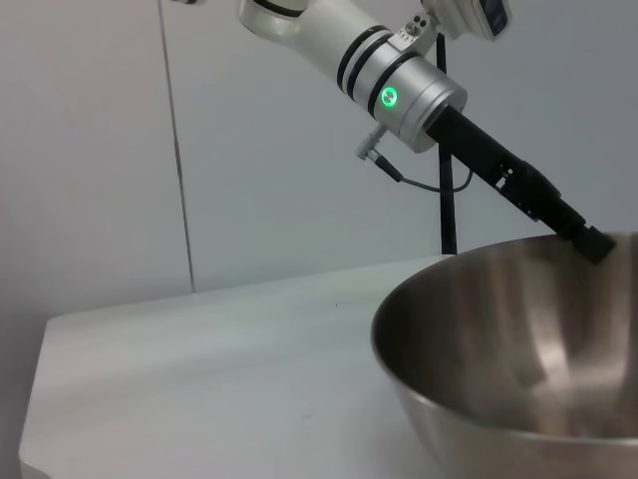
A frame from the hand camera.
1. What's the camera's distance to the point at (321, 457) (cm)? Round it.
44
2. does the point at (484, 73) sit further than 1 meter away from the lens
No
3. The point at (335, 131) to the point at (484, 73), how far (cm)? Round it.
23
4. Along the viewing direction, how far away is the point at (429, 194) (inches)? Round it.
39
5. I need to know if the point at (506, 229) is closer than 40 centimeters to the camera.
No
